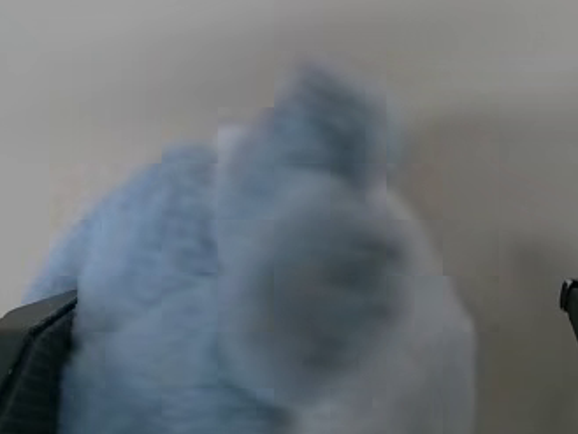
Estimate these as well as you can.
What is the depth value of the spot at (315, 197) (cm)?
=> 6.9
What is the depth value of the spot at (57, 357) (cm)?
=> 8.0
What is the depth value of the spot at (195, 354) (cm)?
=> 7.3
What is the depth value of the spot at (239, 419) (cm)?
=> 6.9
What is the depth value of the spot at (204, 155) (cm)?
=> 8.7
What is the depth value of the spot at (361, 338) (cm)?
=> 7.0
